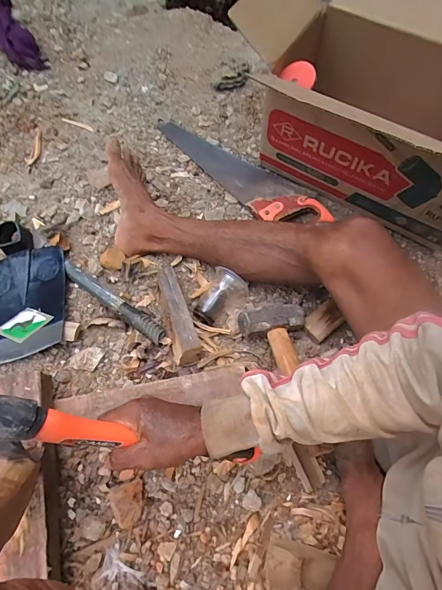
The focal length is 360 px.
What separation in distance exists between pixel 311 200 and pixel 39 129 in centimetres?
63.7

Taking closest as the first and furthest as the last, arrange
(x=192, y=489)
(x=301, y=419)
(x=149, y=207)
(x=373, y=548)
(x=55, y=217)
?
1. (x=301, y=419)
2. (x=373, y=548)
3. (x=192, y=489)
4. (x=149, y=207)
5. (x=55, y=217)

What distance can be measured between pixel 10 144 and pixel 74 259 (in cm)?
32.9

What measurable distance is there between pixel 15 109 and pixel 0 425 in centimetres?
80.6

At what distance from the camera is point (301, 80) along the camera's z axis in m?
0.611

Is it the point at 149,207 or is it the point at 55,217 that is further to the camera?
the point at 55,217

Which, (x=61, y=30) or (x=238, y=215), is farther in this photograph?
(x=61, y=30)

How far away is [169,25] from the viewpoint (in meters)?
0.897

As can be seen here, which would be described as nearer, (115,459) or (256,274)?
(115,459)

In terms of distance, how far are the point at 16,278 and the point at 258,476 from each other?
1.798ft

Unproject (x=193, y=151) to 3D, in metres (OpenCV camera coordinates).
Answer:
(-0.061, -0.318, 0.790)

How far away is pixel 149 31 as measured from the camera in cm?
89.6

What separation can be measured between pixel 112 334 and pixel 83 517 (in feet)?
0.907

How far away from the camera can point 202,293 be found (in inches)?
26.43

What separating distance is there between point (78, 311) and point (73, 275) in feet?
0.231

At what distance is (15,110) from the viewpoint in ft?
2.709

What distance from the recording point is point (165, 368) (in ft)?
1.920

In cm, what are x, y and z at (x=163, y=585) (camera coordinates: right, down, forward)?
(-7.5, 37.7, 46.2)

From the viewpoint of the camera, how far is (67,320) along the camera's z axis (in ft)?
2.058

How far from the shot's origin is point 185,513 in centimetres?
50.6

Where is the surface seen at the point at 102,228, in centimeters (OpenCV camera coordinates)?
(-24.0, -13.4, 71.8)

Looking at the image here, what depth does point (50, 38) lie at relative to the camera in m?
0.890

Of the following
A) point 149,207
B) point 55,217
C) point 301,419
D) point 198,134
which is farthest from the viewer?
point 198,134
